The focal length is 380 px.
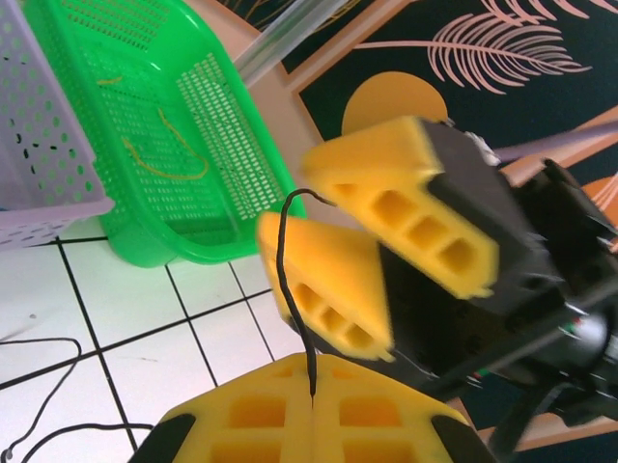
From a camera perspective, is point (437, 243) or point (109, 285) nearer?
point (437, 243)

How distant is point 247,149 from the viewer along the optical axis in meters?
0.533

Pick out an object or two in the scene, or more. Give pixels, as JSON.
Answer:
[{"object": "thin black cable", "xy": [279, 260]}]

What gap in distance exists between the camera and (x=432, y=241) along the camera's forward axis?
0.110 m

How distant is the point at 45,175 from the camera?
1.019 feet

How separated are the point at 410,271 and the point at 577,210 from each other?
0.064 metres

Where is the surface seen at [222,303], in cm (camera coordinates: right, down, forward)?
(-9.9, 8.2, 44.8)

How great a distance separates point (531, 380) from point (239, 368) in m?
0.331

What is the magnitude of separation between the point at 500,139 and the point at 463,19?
0.194 metres

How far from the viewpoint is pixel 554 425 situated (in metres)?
0.542

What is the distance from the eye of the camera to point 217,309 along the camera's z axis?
1.438 ft

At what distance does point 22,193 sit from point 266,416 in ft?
1.122

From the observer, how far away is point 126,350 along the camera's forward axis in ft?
1.074

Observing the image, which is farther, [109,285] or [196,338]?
[196,338]

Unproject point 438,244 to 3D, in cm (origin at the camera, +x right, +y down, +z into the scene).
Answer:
(3.7, 0.3, 10.8)

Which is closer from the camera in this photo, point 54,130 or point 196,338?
point 54,130

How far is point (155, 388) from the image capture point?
1.092 feet

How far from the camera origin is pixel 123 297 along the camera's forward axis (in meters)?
0.348
